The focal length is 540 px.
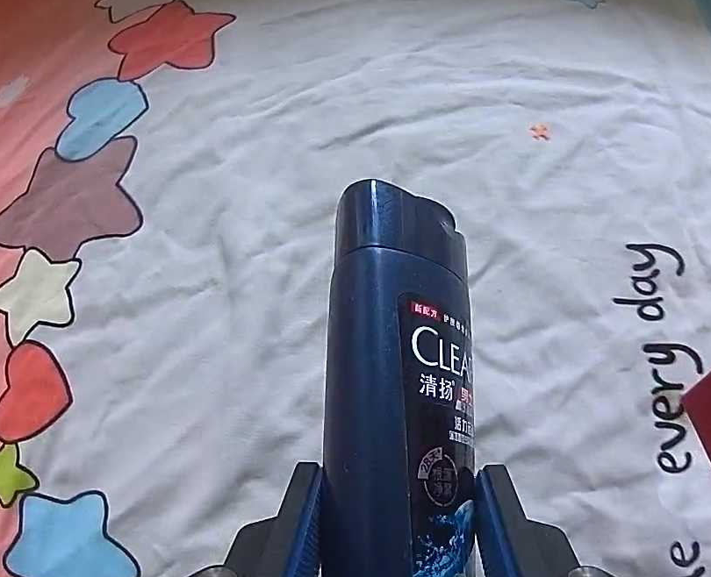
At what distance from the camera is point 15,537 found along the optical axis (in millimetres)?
191

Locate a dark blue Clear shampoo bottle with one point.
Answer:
(398, 445)

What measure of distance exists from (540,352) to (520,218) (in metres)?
0.067

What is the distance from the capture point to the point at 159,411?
215 mm

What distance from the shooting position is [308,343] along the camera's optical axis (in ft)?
0.740

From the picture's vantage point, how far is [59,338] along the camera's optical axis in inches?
9.01

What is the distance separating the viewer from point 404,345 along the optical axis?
0.109 m

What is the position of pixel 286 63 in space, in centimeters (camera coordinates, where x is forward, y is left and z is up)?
(29.2, 4.1, 13.0)

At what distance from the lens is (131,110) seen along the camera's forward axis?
0.281 meters

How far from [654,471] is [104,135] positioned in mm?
327

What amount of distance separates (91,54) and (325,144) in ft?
0.605

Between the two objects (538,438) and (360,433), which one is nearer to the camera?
(360,433)

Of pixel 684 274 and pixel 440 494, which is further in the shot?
pixel 684 274

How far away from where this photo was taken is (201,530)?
19.4 centimetres

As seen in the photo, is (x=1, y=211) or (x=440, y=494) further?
(x=1, y=211)

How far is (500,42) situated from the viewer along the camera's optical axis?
0.988 ft

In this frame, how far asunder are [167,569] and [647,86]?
0.371m

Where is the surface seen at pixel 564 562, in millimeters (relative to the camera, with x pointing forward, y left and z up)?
(81, -36, -47)
